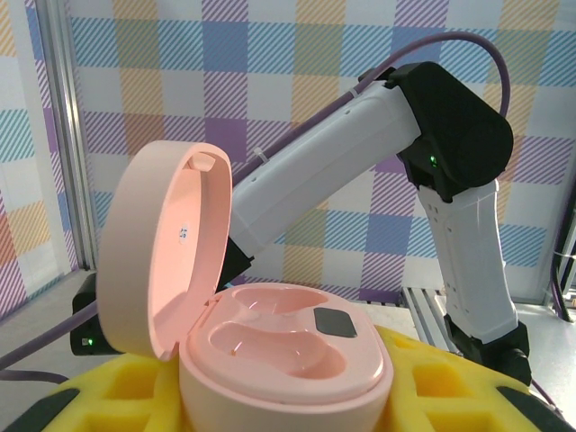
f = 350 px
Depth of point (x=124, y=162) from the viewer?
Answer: I'd say 29.6 in.
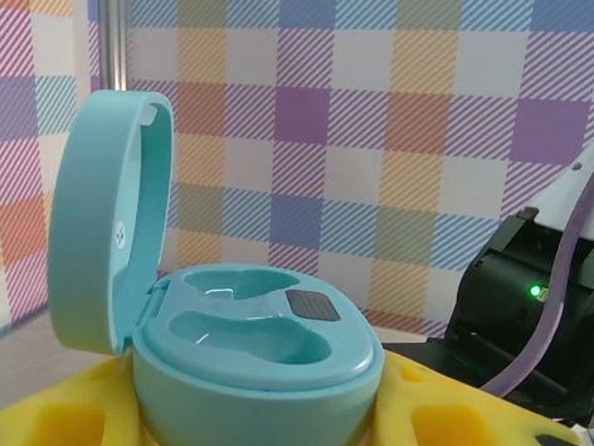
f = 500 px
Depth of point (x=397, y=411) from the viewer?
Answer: I'd say 2.7 in.
